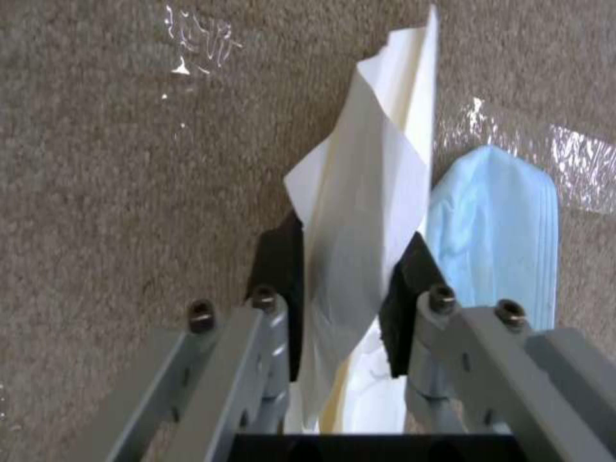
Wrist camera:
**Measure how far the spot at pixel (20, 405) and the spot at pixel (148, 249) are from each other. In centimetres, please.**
7.6 cm

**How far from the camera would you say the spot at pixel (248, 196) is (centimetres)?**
16.0 cm

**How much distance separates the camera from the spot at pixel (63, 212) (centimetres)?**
13.1 cm

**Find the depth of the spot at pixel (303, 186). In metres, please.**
0.130 m

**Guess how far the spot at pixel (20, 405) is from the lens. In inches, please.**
5.5 in

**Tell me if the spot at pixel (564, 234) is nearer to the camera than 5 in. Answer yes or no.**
No

